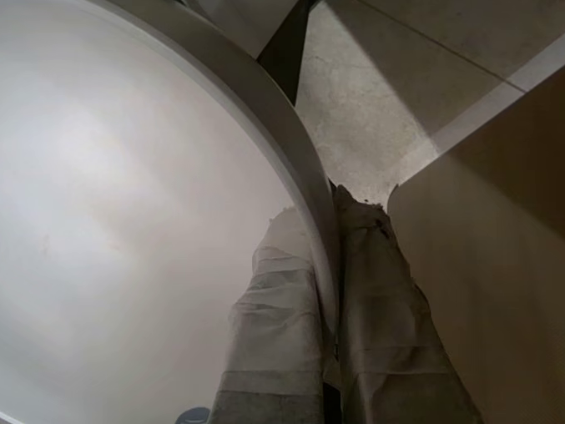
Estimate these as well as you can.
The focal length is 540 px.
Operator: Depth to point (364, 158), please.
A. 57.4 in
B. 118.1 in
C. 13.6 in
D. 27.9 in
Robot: D
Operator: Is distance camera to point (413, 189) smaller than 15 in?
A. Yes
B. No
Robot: B
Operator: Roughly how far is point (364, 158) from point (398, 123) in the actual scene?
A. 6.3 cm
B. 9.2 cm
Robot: A
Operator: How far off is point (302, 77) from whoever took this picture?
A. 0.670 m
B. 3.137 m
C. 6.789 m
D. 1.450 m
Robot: A
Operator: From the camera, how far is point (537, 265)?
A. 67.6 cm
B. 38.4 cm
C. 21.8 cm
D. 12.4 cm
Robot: B
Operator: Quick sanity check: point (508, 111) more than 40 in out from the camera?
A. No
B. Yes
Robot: A
